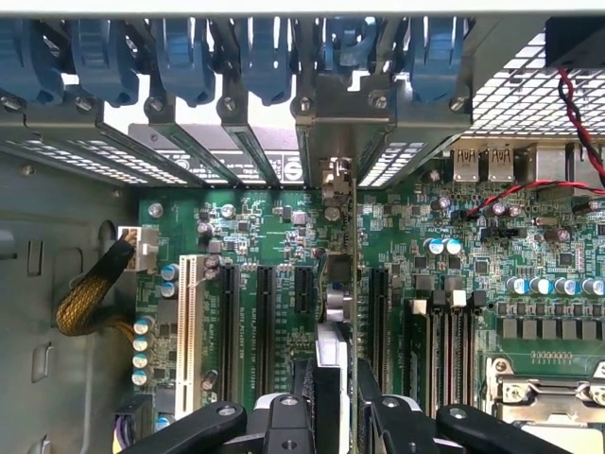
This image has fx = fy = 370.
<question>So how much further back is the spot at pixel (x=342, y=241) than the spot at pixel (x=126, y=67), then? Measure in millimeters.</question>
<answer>116 mm</answer>
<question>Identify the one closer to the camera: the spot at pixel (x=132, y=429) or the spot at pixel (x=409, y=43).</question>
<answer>the spot at pixel (x=409, y=43)</answer>
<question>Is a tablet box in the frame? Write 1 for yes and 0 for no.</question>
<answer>0</answer>
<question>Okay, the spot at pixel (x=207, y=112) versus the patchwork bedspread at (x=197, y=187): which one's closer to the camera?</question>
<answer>no patchwork bedspread in this image</answer>
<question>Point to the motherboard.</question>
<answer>(x=273, y=222)</answer>
